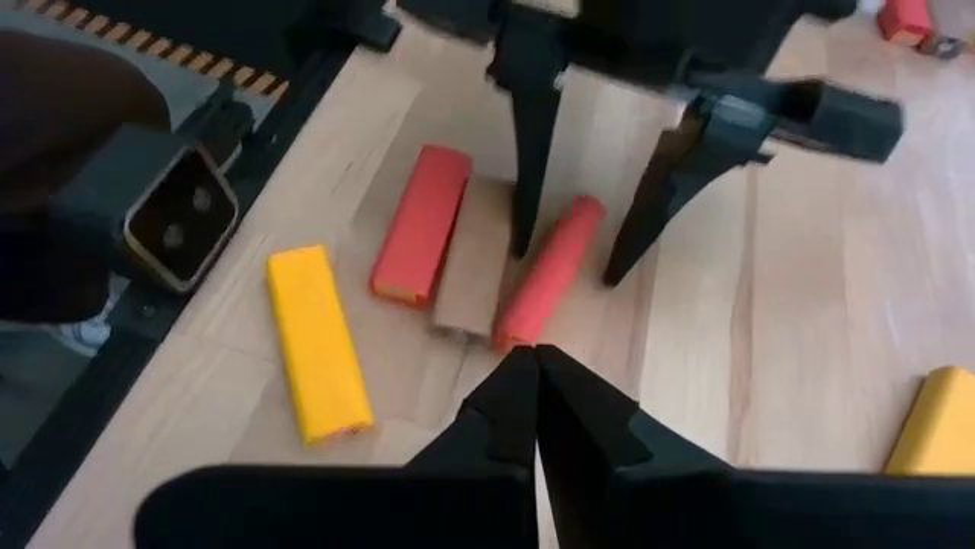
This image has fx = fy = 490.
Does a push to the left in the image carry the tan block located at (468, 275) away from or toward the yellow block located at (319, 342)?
toward
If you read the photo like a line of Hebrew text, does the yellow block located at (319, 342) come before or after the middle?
after
